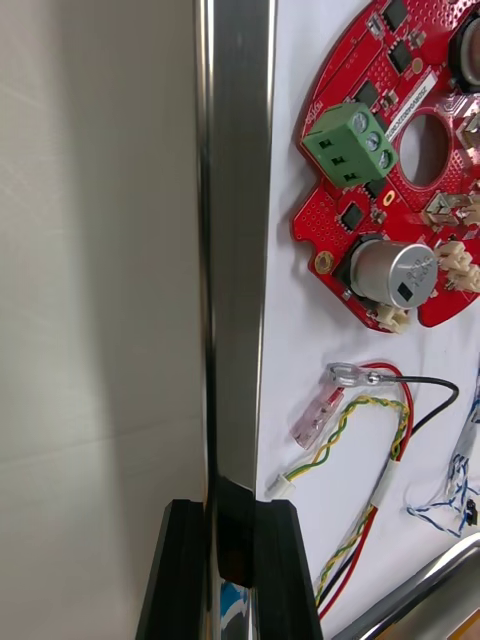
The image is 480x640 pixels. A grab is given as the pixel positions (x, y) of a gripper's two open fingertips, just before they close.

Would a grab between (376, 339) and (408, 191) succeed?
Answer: Yes

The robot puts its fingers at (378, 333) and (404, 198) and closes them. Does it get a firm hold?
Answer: Yes

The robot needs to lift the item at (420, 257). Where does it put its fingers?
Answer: [[367, 326], [414, 210]]

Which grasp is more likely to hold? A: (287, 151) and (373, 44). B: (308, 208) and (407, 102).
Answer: B

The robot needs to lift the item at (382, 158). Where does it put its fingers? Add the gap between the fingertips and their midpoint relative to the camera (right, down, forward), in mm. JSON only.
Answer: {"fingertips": [[320, 187], [388, 102]], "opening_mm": 35, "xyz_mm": [39, -55, 124]}

